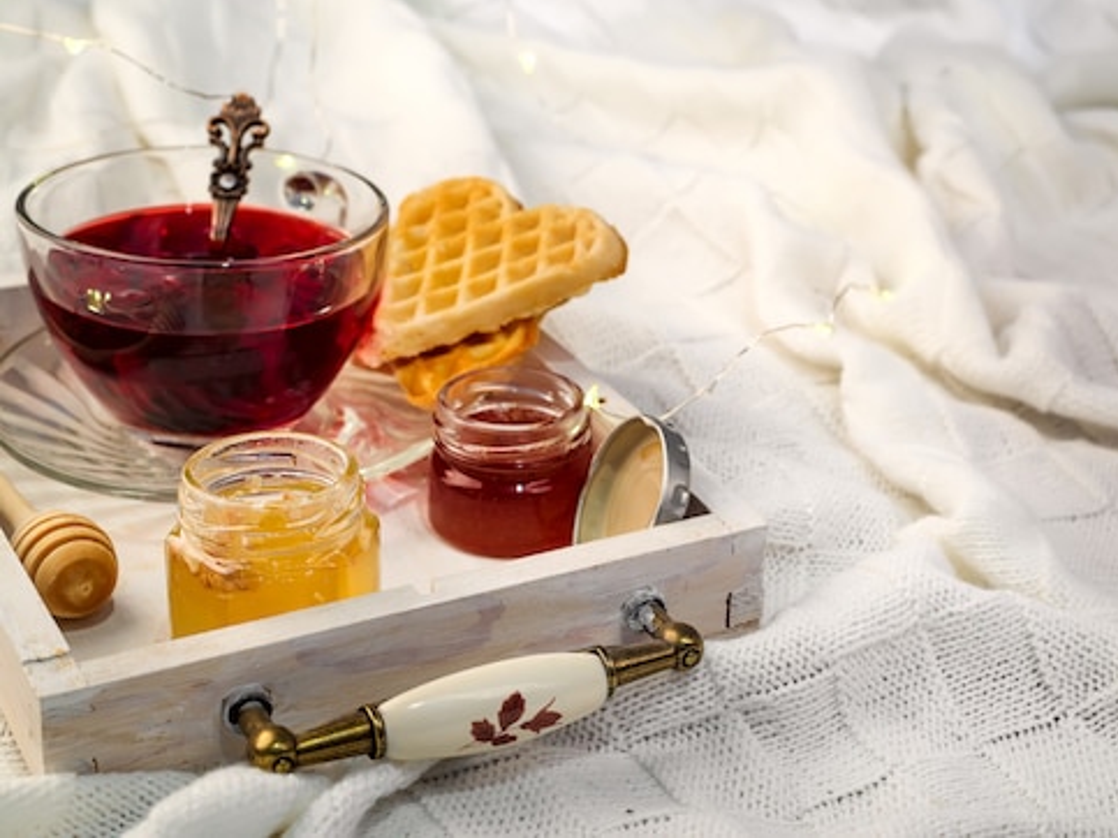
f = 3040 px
How far from the heart-shaped waffle @ [482, 265] is the metal jar lid @ [635, 480]? Use millimetres. Just the number.
106
How far from the glass jar of jam @ [267, 531] is the tray handle @ [473, 702]? Use millimetres. Just the number.
66
How far from the red tea in glass bowl @ [202, 290] is point [961, 376]? Use millimetres. Just the number.
276
How far from point [116, 677] is point [223, 554]? Use millimetres. Just the number.
49
